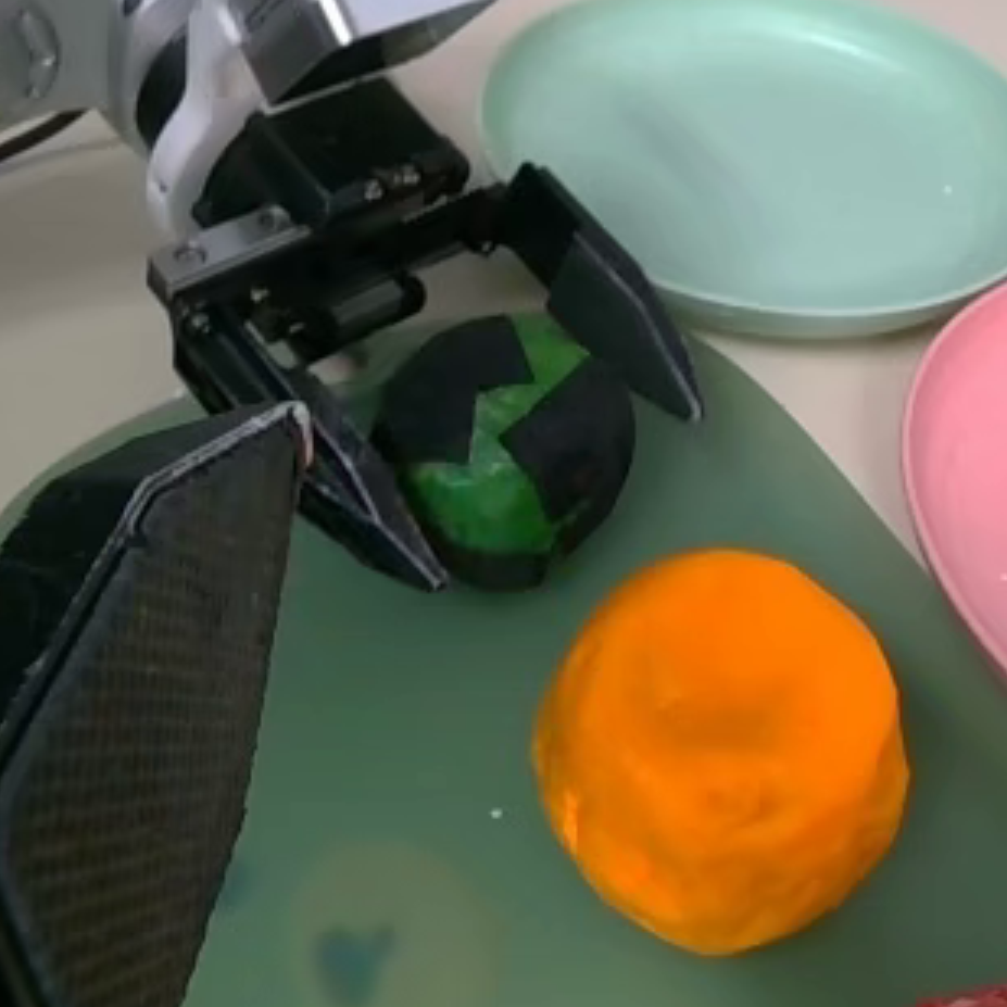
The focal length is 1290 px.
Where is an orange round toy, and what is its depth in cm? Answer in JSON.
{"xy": [715, 741], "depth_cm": 22.2}
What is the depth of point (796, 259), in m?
0.40
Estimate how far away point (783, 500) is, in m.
0.33
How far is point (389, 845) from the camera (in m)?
0.26
